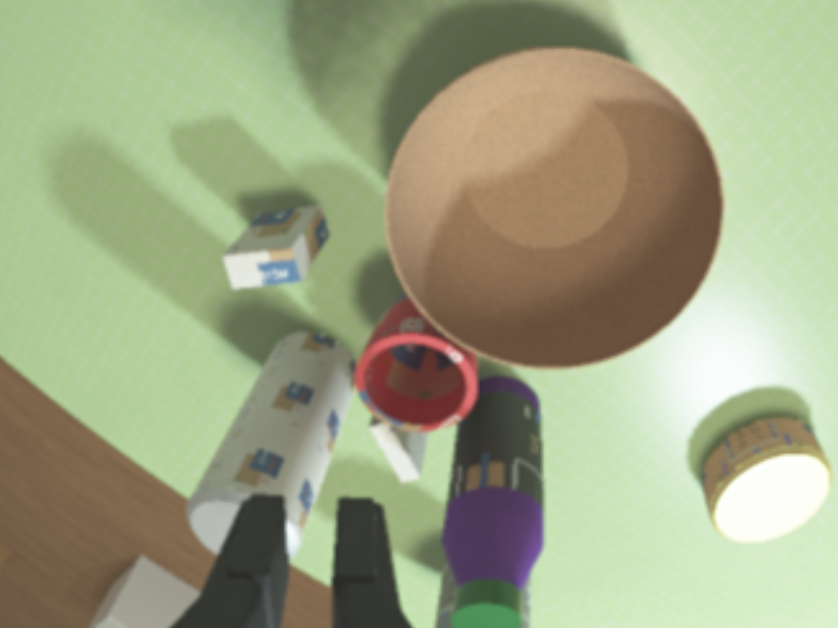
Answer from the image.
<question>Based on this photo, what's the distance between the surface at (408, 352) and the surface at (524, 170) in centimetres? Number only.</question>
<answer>11</answer>
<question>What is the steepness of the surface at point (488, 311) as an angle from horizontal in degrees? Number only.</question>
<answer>74</answer>
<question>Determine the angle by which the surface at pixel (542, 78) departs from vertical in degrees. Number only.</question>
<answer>39</answer>
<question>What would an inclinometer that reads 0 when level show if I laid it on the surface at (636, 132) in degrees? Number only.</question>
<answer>51</answer>
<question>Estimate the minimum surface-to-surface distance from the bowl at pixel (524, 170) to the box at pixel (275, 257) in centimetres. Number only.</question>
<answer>5</answer>
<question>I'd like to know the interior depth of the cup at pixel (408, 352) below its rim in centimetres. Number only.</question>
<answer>6</answer>
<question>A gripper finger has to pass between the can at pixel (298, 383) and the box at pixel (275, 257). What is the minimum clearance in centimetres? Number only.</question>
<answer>5</answer>
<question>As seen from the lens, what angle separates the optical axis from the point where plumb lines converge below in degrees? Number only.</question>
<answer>31</answer>
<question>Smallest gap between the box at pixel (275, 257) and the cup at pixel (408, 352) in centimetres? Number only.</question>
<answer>4</answer>
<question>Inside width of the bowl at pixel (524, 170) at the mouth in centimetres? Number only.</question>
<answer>13</answer>
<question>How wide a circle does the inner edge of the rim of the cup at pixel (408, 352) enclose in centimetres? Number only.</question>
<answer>5</answer>
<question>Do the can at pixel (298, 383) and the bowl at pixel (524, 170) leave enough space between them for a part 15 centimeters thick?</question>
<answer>no</answer>
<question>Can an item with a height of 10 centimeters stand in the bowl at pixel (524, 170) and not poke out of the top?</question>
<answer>no</answer>
